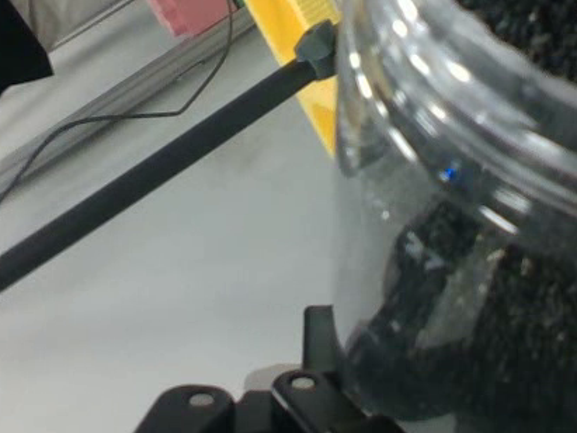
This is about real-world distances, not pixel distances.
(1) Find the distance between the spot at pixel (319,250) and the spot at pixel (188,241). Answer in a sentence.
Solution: The vector from the spot at pixel (319,250) to the spot at pixel (188,241) has a length of 252 millimetres.
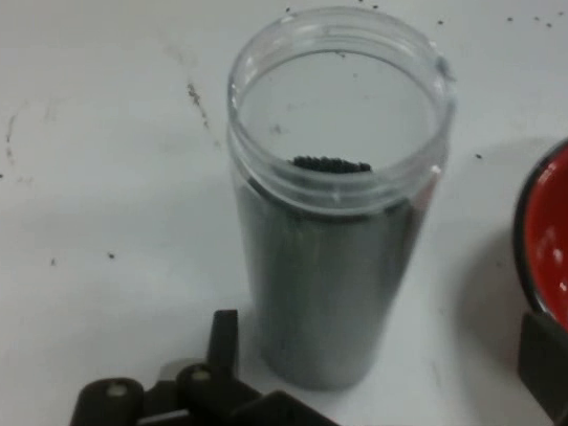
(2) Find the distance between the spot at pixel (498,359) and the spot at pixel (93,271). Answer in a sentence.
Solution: The vector from the spot at pixel (498,359) to the spot at pixel (93,271) has a length of 214 millimetres.
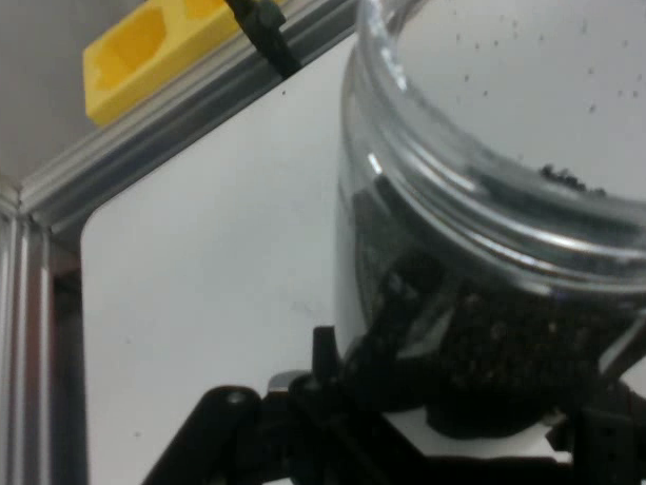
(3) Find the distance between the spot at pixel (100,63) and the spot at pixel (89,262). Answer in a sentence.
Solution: The vector from the spot at pixel (100,63) to the spot at pixel (89,262) has a length of 314 millimetres.
